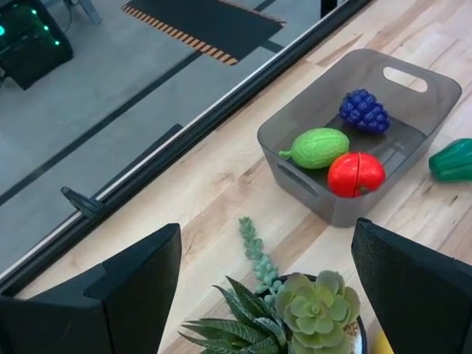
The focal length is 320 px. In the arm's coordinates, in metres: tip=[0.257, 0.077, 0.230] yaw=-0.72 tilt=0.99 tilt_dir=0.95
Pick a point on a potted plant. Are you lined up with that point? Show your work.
Potted plant: at (300, 315)
Where the gripper would land if lowered vertically: (282, 331)
Error right in the image ≈ 0.014 m
Error up in the image ≈ 0.012 m
Image right, in the arm's axes = (cos(yaw), sin(yaw)) = (cos(-0.72), sin(-0.72)) = (0.752, -0.659)
Image up, in the arm's axes = (-sin(yaw), cos(yaw)) = (0.659, 0.752)
Move = error right · image right + error up · image up = 0.014 · (0.752, -0.659) + 0.012 · (0.659, 0.752) = (0.018, 0.000) m
Target = tip + move = (0.257, 0.077) + (0.018, 0.000) = (0.275, 0.077) m
Length of the move = √(0.018² + 0.000²) = 0.018 m
Lined up (within 0.02 m)? 0.018 < 0.02, so yes
